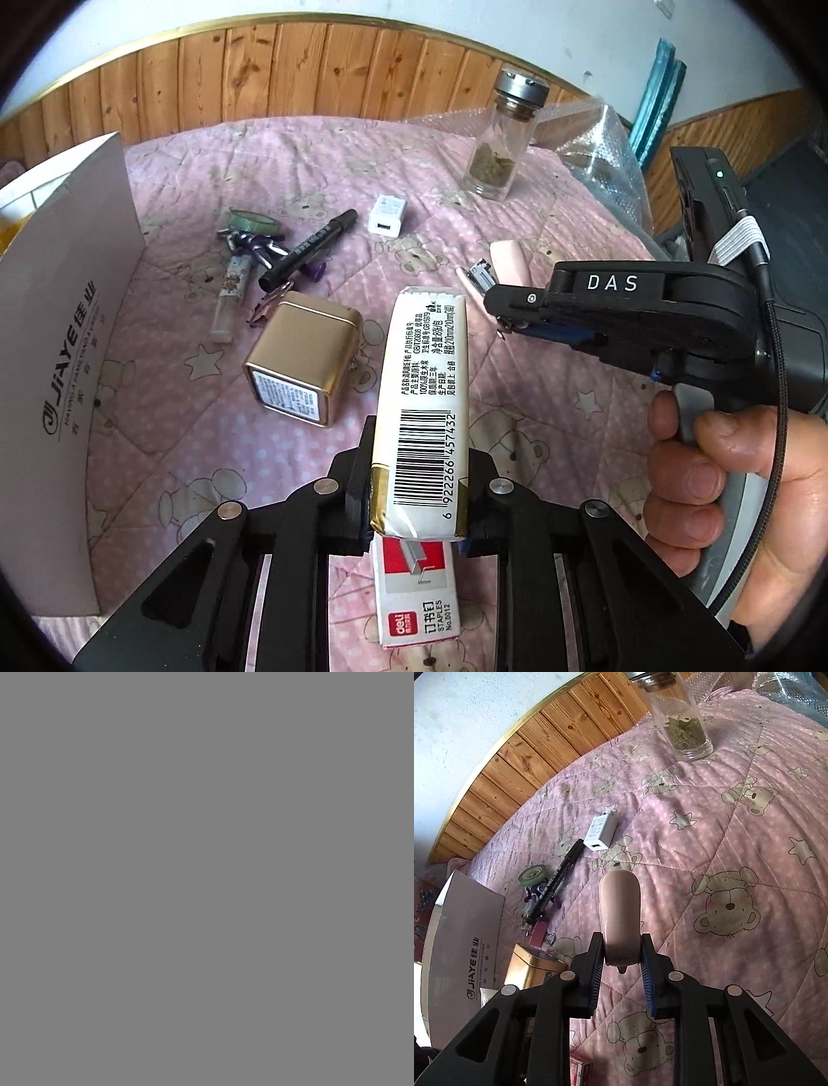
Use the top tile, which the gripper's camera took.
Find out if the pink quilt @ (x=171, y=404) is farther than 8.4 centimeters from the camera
yes
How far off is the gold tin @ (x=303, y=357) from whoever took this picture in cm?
approximately 14.2 centimeters
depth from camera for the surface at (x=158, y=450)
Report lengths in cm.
approximately 13.0 centimeters
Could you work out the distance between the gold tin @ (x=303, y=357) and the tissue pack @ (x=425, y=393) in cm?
approximately 8.0 centimeters
